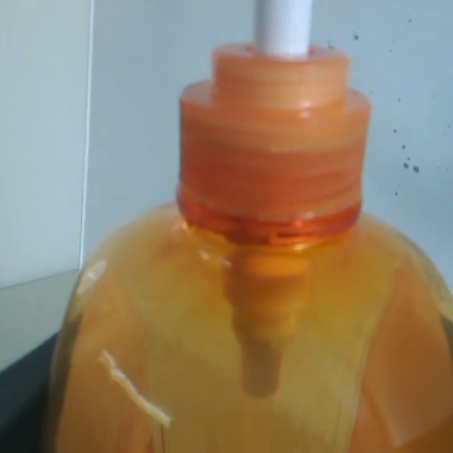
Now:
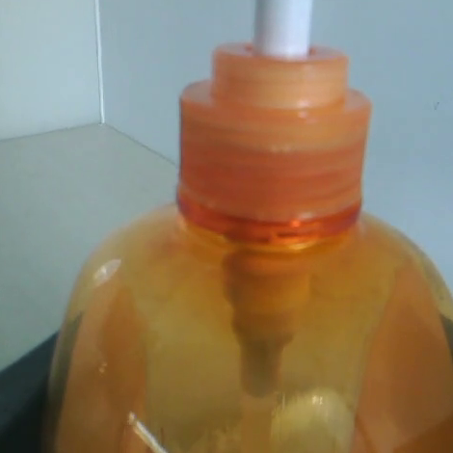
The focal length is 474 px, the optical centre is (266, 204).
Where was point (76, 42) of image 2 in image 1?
[67, 204]
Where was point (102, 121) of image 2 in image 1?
[83, 267]
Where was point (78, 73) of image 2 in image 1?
[66, 229]
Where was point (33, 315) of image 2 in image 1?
out of view
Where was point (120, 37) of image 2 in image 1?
[106, 201]
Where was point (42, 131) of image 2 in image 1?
[28, 281]
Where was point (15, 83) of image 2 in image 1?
[9, 242]
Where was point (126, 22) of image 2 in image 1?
[113, 191]
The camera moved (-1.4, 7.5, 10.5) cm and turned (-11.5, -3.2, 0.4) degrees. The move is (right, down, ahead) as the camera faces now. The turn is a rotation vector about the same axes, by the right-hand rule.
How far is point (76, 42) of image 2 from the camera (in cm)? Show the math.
In image 1: (67, 204)
Lens distortion: small
Without the rotation = (67, 204) rotated by (11.5, 3.2, -0.4) degrees = (94, 110)
Parallax in y = 110 - 42 = 68 px
Pixels from centre = 110 - 204 = -94 px
Depth = (focal length * move down - pixels from centre * move ahead) / parallax = (474 * 7.5 - (-94) * 10.5) / 68 = (3555 - (-987)) / 68 = 4542 / 68 = 66.8 cm
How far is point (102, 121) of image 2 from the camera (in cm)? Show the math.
In image 1: (83, 267)
Lens distortion: small
Without the rotation = (83, 267) rotated by (11.5, 3.2, -0.4) degrees = (114, 172)
Parallax in y = 172 - 121 = 51 px
Pixels from centre = 172 - 204 = -32 px
Depth = (focal length * move down - pixels from centre * move ahead) / parallax = (474 * 7.5 - (-32) * 10.5) / 51 = (3555 - (-336)) / 51 = 3891 / 51 = 76.3 cm
